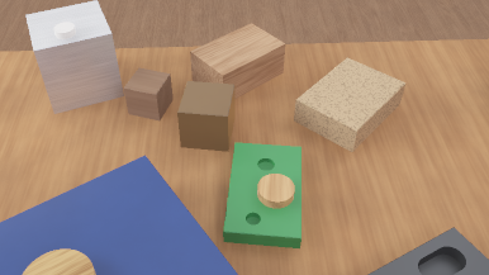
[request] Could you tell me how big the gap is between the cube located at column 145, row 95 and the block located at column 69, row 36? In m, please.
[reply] 0.016
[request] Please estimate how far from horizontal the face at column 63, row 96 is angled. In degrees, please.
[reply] 90
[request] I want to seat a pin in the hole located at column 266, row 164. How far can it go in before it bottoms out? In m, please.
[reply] 0.004
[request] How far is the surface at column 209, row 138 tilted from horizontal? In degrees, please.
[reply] 90
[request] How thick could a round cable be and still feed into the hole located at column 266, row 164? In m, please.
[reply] 0.014
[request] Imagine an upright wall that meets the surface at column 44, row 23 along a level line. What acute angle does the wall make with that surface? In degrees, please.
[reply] 90
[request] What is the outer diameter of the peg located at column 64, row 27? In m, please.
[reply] 0.018
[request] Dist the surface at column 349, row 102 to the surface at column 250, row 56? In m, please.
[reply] 0.103
